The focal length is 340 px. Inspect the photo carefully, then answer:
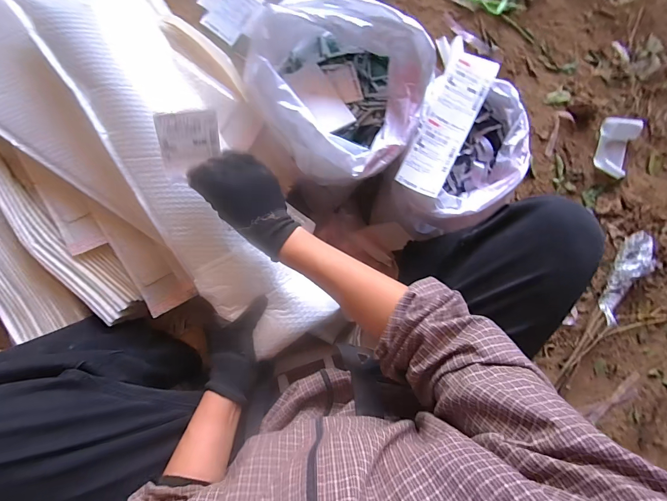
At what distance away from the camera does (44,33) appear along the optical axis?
47.5cm

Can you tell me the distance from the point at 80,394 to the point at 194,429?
13.1 centimetres

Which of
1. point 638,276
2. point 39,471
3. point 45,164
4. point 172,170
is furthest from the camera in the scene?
point 638,276

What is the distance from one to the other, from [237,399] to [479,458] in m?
0.304

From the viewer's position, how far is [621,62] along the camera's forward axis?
0.834 meters

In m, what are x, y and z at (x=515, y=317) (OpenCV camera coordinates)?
(0.224, 0.083, 0.417)

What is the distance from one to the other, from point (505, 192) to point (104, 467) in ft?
2.345

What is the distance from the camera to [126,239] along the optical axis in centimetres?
56.2

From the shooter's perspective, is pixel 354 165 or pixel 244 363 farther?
pixel 354 165

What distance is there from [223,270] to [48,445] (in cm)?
26.0

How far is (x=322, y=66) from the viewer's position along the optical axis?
0.606 metres

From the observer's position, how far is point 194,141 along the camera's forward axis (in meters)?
0.449

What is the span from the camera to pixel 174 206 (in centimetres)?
48.8

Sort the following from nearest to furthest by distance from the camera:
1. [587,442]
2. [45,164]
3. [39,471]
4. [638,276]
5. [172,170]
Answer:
[587,442] → [39,471] → [172,170] → [45,164] → [638,276]

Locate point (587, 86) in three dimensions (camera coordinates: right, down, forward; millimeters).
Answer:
(628, -406, 836)

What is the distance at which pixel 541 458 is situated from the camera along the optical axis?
8.75 inches

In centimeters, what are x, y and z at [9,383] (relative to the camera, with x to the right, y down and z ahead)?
(-33.7, 13.8, 35.1)

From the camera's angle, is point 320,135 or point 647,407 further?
point 647,407

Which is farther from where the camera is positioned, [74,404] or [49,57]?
[49,57]

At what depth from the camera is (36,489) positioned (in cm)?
33.1

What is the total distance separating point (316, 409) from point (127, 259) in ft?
1.309

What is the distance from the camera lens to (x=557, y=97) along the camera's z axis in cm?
83.0

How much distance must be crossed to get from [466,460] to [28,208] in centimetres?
69.2
